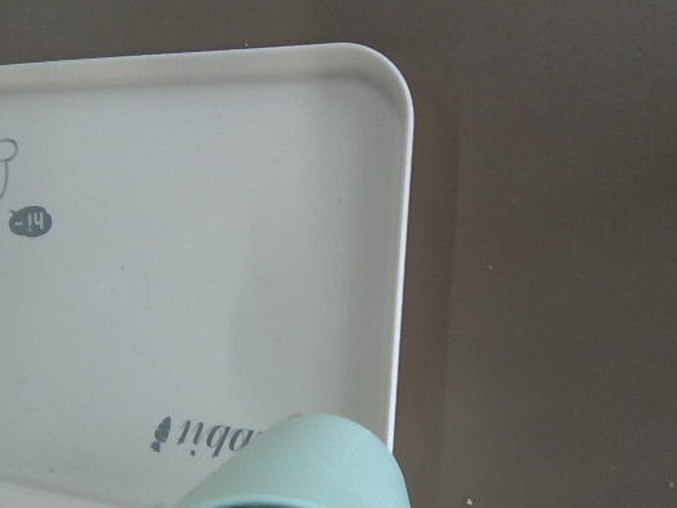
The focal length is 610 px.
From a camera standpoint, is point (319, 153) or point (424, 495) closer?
point (424, 495)

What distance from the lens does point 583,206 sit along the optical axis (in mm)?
233

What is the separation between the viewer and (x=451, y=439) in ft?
0.79

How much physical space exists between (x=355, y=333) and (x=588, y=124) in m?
0.12

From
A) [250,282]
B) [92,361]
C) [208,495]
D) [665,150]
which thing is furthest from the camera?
[92,361]

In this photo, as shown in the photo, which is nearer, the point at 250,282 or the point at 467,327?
the point at 467,327

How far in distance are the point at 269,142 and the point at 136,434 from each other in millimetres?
149

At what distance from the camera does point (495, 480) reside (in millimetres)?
234

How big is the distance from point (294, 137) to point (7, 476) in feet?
0.73

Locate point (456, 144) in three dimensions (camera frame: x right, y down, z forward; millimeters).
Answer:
(49, -45, 252)

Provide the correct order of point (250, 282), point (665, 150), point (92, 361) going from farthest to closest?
point (92, 361) → point (250, 282) → point (665, 150)

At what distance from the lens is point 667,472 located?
214 millimetres

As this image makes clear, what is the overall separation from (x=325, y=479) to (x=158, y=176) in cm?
19.3

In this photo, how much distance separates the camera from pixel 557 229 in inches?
9.26

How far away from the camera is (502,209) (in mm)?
243

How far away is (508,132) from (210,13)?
15.6 cm

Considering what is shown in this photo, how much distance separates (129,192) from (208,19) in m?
0.09

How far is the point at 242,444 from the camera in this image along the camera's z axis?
27.1 centimetres

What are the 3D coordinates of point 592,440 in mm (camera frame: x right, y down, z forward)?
(94, 69, 223)

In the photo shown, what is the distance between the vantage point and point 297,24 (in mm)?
284

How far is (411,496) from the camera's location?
24.4cm

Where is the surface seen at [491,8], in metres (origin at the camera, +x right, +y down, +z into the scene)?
(0.063, -0.102, 0.253)

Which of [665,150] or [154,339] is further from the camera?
[154,339]
